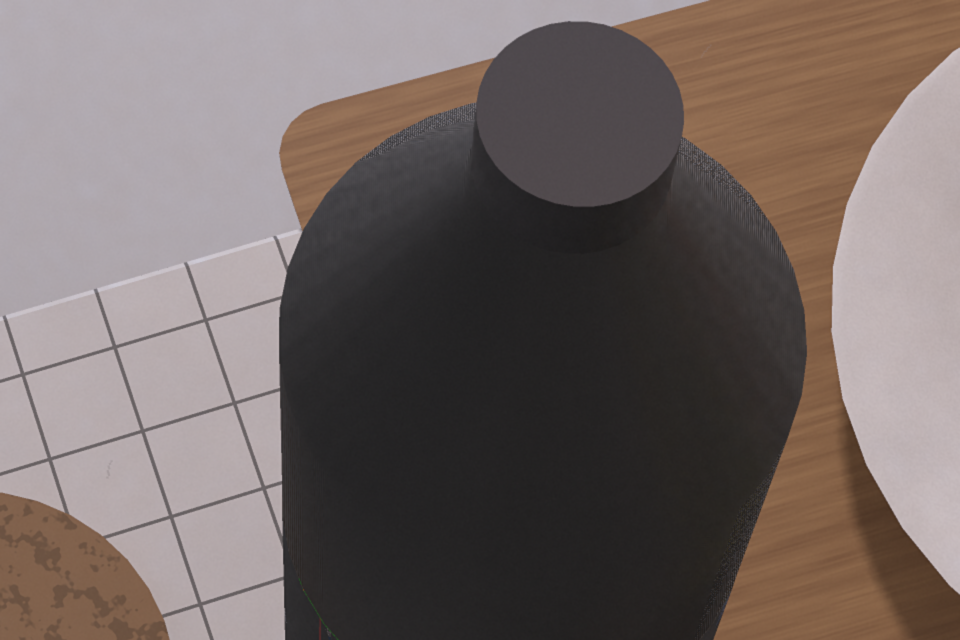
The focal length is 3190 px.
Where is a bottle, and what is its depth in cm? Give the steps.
Position in the image: (534, 366)
Edge pixels: (279, 330), (805, 330)
Apparent size = 805 - 279 = 526 px
Real size ≈ 8.7 cm
Depth = focal length * real size / apparent size = 3190 * 8.7 / 526 = 52.8 cm
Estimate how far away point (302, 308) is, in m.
0.521
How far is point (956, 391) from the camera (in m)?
0.773
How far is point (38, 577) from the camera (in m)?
0.748
